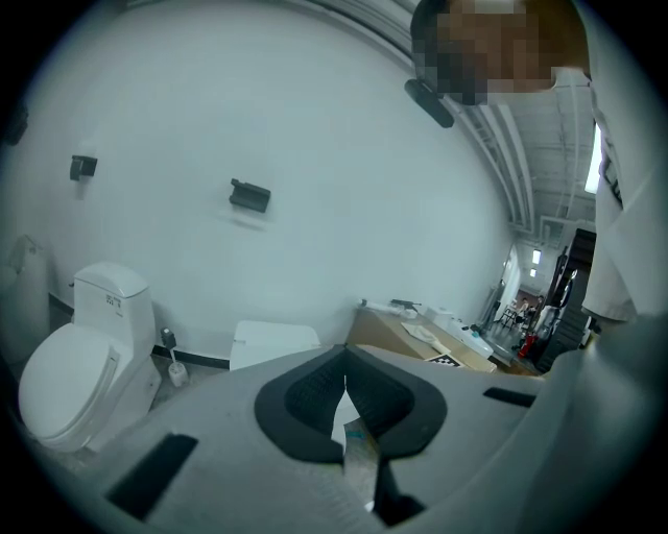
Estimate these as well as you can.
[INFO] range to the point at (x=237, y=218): 640 millimeters.
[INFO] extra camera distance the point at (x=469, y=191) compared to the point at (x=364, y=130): 509 millimeters.
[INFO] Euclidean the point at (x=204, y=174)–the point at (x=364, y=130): 858 millimeters.
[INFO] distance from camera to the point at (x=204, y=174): 517 millimeters.
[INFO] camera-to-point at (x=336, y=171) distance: 746 millimeters.
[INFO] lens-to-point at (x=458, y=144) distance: 1025 millimeters.
